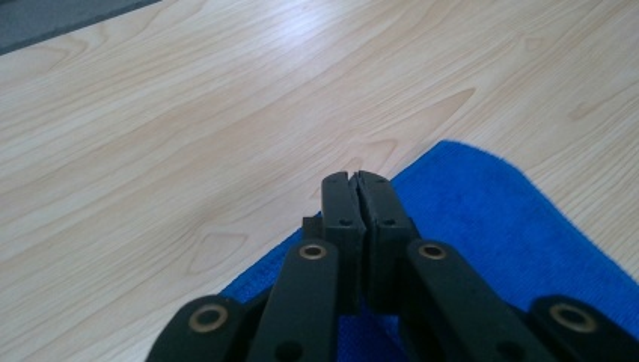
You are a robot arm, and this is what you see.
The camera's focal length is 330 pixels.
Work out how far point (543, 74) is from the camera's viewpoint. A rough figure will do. 9 inches.
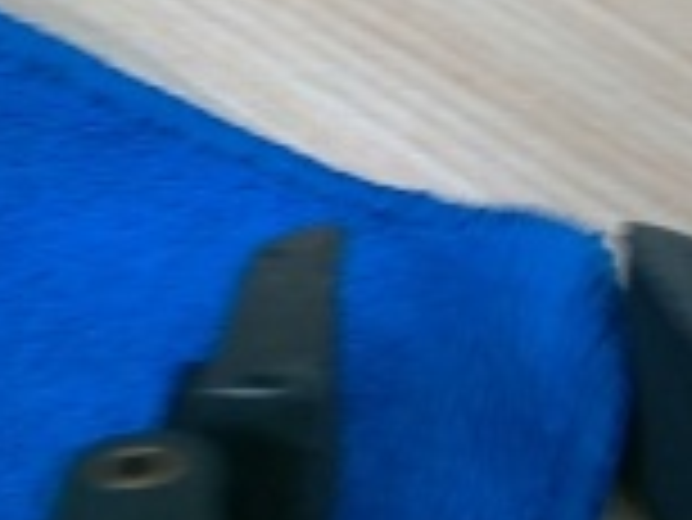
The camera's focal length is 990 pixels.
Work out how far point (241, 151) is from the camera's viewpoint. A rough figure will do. 4 inches.
